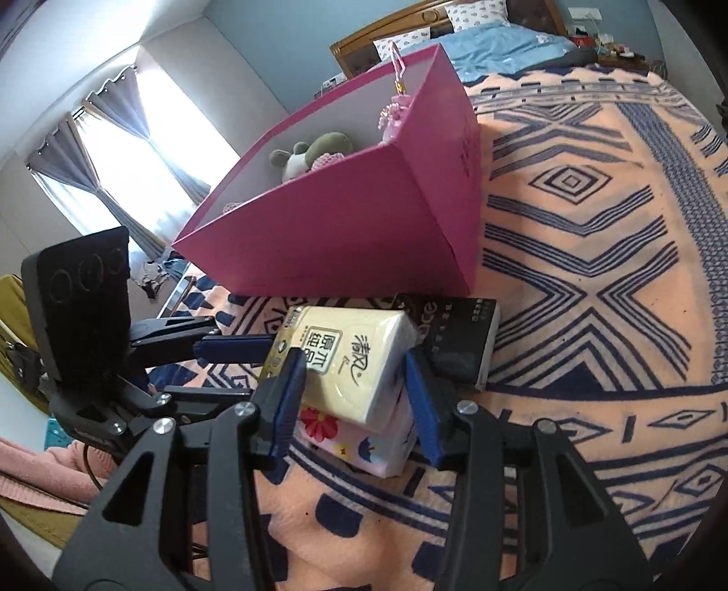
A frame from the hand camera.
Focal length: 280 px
front-most of the pink box at (364, 237), the floral pack at (364, 446): The floral pack
camera-to-yellow tissue pack at (355, 363) distance: 115 mm
camera range gap point (479, 193) over point (534, 298): 64 mm
farther one between point (239, 347) and point (412, 485): Point (239, 347)
closer: point (267, 254) or point (437, 508): Point (437, 508)
